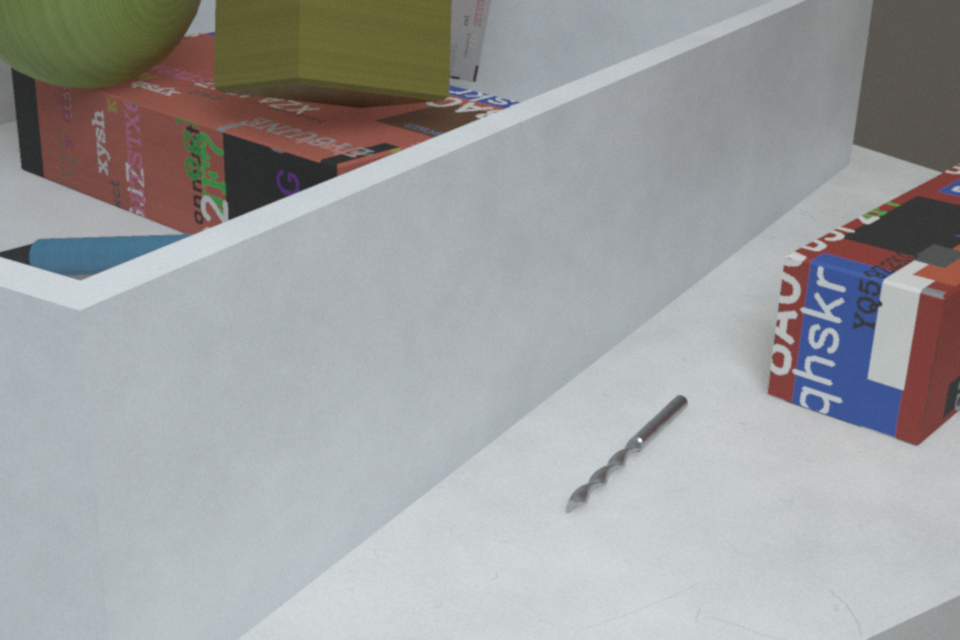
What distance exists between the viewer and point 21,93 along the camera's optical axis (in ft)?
1.570

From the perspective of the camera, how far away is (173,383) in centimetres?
21.9

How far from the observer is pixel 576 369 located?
0.356 metres

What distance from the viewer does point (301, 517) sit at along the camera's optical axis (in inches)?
10.22

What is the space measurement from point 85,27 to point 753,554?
0.255m

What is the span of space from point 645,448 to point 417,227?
0.086 meters

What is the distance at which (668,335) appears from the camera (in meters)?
0.384

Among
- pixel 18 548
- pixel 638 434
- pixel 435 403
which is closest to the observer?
pixel 18 548

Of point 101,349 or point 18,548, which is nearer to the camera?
point 101,349

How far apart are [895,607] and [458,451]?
98mm

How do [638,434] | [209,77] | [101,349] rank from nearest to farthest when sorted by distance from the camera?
[101,349] < [638,434] < [209,77]

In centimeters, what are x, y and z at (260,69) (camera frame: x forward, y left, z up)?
(38.4, 6.1, 6.9)

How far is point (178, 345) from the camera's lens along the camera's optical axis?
0.217m

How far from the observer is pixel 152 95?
1.454ft

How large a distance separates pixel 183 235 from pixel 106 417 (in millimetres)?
178

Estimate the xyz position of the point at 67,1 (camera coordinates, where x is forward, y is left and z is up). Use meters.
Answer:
(0.406, 0.121, 0.093)

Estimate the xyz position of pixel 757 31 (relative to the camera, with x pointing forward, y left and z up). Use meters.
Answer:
(0.417, -0.084, 0.087)

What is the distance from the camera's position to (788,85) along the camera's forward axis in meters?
0.455

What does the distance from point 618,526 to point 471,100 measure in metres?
0.199

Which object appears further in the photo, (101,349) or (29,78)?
(29,78)

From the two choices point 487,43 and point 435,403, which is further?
point 487,43

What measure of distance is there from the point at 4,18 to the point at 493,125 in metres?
0.190

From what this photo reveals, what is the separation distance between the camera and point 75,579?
21.9cm
